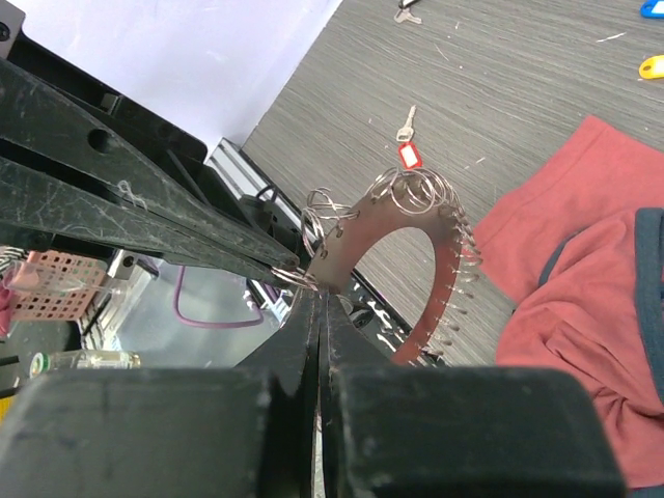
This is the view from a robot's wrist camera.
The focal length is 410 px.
The camera is separated from pixel 42,27 by fifty-five centimetres.
Measured from the camera, the closer of pixel 245,434 and pixel 453,136 is pixel 245,434.
A straight line from pixel 267,252 to pixel 411,113 would be forty-six centimetres long.
The camera sees pixel 411,113 at a depth of fifty-five centimetres.
Measured from the camera, pixel 487,120 is forty-eight centimetres away.
